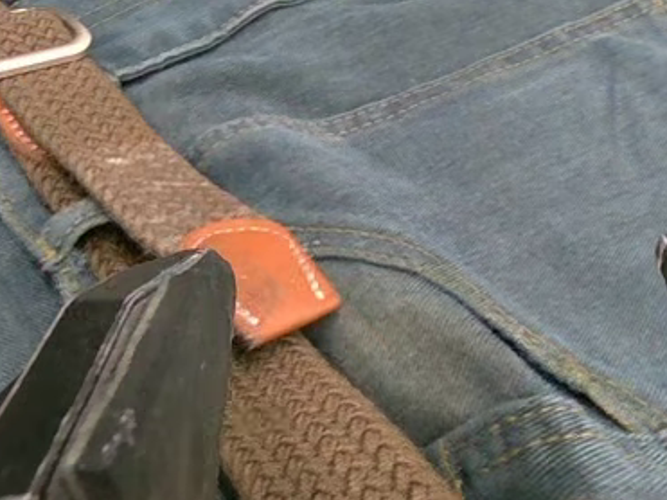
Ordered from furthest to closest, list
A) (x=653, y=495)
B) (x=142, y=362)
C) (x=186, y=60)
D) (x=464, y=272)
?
(x=186, y=60)
(x=464, y=272)
(x=653, y=495)
(x=142, y=362)

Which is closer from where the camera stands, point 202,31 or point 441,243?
point 441,243

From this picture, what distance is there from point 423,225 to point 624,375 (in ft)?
0.22

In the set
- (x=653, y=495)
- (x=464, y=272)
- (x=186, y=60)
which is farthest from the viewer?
(x=186, y=60)

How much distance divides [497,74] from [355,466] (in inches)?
6.08

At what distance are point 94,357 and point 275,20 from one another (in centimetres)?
21.5

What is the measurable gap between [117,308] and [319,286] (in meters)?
0.10

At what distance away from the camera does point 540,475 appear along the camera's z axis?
5.88 inches

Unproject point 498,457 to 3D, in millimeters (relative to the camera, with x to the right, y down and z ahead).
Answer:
(36, 45, 154)

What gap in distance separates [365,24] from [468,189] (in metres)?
0.08

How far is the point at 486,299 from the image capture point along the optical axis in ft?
0.60

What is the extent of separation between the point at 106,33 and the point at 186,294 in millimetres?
215

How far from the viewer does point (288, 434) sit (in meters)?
0.14

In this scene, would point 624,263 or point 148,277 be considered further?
point 624,263

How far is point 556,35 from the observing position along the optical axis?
24.6 cm

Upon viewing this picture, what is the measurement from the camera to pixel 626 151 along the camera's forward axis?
216 mm

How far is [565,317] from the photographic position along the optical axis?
0.605 ft

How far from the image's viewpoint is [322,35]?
0.26 meters

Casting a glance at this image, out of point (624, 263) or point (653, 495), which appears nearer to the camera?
point (653, 495)

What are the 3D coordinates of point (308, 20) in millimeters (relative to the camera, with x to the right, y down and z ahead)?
(-9, -85, 260)

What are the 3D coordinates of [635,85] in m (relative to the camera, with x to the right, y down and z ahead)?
(0.103, -0.056, 0.230)

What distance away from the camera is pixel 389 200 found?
0.673 ft

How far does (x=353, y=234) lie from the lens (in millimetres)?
194
